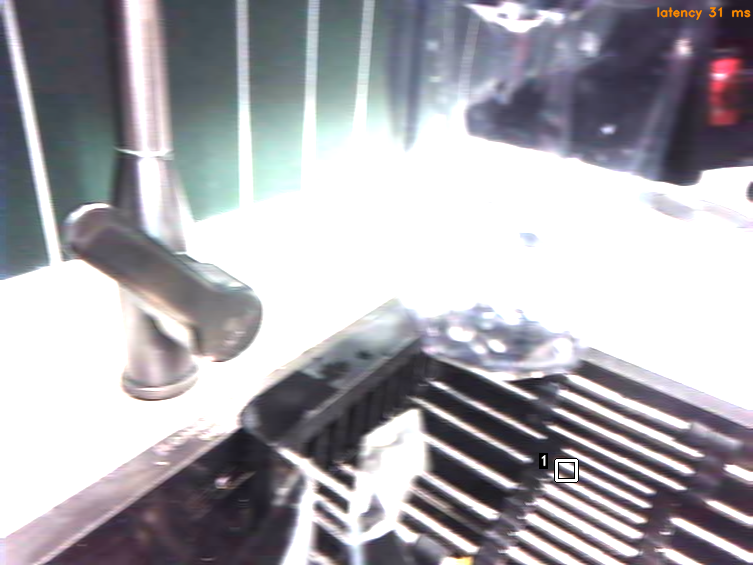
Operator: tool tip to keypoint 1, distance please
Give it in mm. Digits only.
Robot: 343
